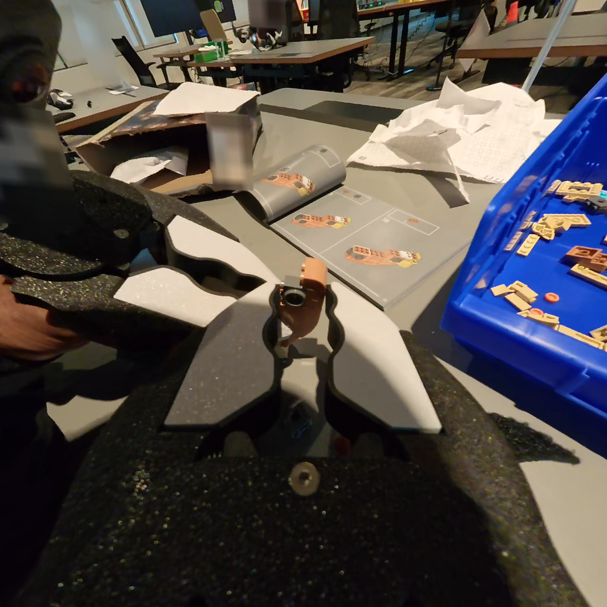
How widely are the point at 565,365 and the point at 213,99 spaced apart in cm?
56.8

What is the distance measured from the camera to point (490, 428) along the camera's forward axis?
6.3cm

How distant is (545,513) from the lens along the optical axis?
0.123 metres

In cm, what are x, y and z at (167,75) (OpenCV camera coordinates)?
(-196.3, -329.5, 367.4)

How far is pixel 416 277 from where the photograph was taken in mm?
227

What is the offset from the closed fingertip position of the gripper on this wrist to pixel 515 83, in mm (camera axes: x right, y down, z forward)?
(1026, -1058, 1091)

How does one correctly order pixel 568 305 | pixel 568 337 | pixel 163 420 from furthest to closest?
pixel 568 305 > pixel 568 337 > pixel 163 420

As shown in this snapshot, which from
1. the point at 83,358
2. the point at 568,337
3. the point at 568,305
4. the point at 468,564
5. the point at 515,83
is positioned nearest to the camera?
the point at 468,564

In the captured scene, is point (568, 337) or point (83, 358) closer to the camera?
point (568, 337)

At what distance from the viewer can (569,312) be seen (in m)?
0.184

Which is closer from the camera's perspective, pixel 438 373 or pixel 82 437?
pixel 438 373

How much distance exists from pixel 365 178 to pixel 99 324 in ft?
1.187

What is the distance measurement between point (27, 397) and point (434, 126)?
48.5 centimetres

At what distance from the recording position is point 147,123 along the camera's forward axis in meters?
0.424

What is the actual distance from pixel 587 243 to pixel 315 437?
0.936 ft

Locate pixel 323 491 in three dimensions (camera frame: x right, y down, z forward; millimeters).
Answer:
(4, 35, 48)

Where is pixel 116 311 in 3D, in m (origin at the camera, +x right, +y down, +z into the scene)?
(-0.084, 0.003, 0.114)

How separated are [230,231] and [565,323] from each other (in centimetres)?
33.0

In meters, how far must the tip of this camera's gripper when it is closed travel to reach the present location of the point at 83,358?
0.218

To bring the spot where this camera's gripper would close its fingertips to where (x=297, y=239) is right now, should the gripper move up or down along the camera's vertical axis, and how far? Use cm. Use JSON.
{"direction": "up", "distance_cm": 6.3}

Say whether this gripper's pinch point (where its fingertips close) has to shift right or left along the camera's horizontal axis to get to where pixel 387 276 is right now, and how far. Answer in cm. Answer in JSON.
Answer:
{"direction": "right", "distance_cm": 7.7}

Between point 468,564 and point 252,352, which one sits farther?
point 252,352

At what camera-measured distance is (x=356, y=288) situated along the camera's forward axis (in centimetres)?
22.8

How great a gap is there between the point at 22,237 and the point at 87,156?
42.8 centimetres

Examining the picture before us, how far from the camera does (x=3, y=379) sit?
194 mm

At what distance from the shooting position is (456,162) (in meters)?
0.322

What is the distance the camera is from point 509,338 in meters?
0.132
